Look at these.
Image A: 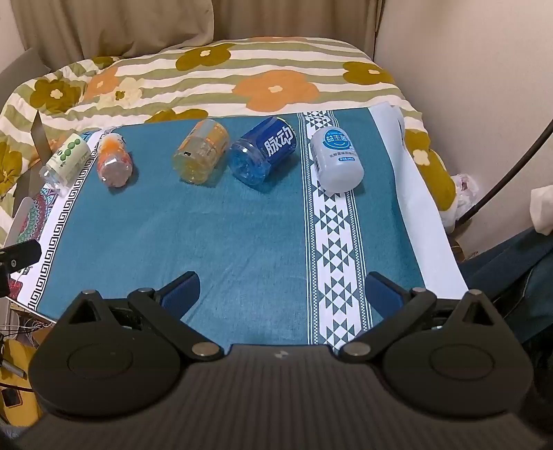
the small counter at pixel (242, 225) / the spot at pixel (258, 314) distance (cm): 11.4
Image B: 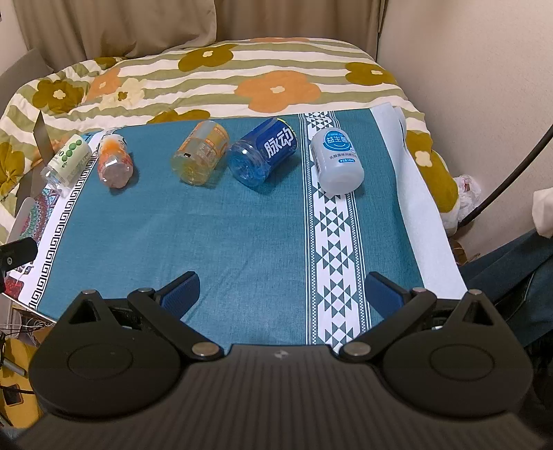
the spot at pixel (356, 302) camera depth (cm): 26.5
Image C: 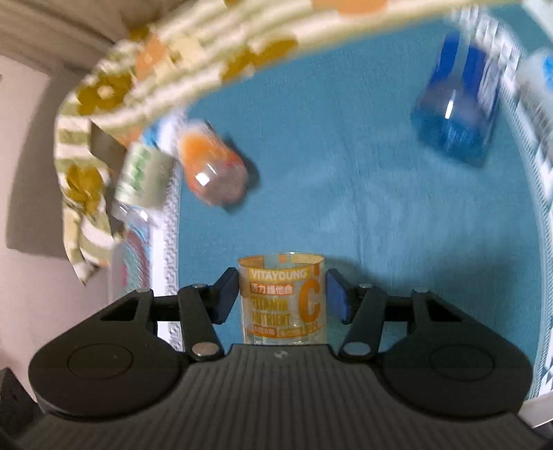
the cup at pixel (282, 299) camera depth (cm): 12.0
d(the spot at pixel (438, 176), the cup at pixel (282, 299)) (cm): 16.3
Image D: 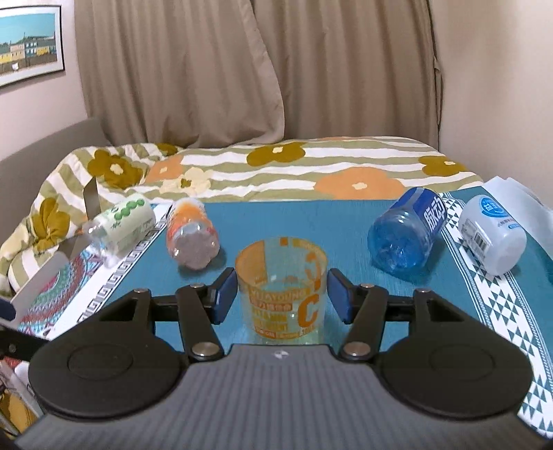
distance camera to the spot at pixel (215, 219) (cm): 37.6
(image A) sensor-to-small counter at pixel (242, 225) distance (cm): 32.3
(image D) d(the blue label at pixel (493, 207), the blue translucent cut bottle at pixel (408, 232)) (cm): 11.5
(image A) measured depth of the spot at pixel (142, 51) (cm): 119.2
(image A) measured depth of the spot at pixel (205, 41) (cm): 106.0
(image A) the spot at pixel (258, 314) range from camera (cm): 26.2
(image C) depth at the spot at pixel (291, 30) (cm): 53.5
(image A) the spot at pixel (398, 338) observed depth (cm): 6.1
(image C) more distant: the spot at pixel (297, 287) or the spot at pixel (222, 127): spot at pixel (222, 127)
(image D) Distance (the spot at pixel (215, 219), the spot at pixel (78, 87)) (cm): 179.3
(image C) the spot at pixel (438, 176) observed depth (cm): 18.4
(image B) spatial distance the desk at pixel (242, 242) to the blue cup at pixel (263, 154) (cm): 11.1
